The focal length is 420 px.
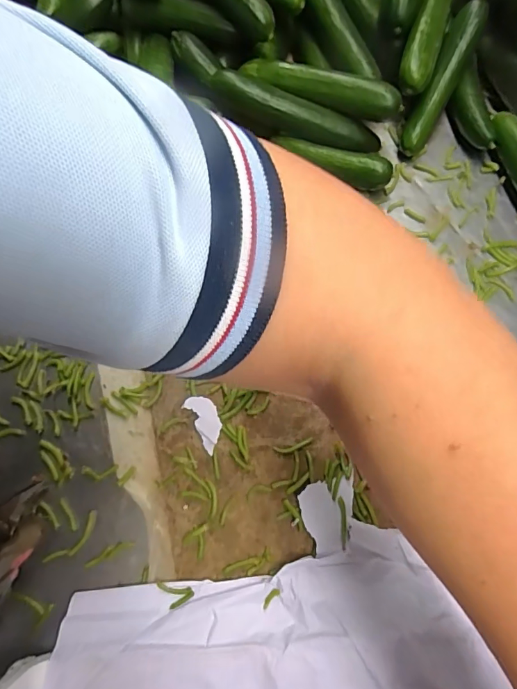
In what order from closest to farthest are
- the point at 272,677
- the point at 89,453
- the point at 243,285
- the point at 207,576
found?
the point at 243,285 < the point at 272,677 < the point at 207,576 < the point at 89,453

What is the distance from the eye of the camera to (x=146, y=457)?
13.77 inches

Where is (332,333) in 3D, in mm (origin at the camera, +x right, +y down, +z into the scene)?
(23, -3, 124)

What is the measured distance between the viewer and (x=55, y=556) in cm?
33.3

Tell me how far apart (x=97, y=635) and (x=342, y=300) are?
1.025 feet

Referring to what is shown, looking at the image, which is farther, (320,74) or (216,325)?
(320,74)

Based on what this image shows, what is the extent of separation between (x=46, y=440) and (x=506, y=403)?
34.8 centimetres

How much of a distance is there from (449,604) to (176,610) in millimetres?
198

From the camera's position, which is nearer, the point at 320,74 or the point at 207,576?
the point at 207,576

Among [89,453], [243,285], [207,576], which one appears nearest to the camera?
[243,285]

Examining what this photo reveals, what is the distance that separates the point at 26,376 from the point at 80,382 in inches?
1.93

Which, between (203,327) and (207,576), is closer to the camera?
(203,327)

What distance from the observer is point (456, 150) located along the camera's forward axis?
15.75 inches

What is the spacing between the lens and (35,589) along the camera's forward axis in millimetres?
326

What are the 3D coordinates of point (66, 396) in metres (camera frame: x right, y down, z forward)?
(-0.161, 0.045, 0.366)

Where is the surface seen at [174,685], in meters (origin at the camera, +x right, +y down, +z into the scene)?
(-0.055, 0.228, 0.280)

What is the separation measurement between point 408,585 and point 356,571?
4.0 centimetres

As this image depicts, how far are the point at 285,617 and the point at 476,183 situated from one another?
1.353 ft

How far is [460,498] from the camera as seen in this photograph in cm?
13.0

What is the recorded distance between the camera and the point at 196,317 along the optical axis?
0.12m

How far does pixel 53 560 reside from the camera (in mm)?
332

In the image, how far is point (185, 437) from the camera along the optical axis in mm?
353

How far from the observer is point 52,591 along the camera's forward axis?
32.5 cm
